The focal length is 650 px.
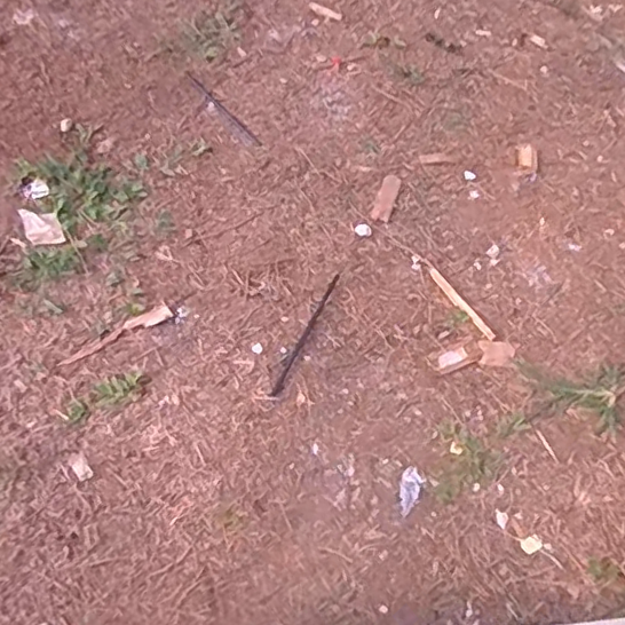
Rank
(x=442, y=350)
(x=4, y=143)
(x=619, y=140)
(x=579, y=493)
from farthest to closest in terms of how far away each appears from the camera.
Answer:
(x=619, y=140), (x=4, y=143), (x=442, y=350), (x=579, y=493)

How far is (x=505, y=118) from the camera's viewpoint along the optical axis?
1.015 m

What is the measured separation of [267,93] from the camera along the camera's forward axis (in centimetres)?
100.7

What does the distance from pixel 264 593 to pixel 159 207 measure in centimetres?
51.5

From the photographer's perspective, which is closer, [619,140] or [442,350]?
[442,350]

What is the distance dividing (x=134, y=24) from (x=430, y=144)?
51.9 cm

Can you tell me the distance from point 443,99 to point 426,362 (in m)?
0.461

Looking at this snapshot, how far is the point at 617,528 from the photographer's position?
2.354ft

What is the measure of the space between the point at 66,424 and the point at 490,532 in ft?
1.600

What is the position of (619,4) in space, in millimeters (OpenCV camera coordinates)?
(563, -565, 1188)

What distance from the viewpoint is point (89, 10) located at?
1.050m

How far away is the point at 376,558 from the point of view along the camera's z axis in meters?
0.684

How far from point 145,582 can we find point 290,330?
1.072ft

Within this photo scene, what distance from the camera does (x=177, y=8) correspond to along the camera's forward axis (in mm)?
1076

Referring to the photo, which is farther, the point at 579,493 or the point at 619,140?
the point at 619,140

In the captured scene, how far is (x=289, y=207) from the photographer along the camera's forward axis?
2.954 ft

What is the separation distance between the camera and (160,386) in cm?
76.4

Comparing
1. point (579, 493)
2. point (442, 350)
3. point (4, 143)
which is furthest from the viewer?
point (4, 143)

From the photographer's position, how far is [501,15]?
1.138 m

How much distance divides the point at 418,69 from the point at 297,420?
24.75 inches

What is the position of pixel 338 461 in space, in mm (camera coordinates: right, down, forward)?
(29, 170, 738)

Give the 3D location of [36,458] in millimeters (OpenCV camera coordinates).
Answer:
(-304, 161, 715)
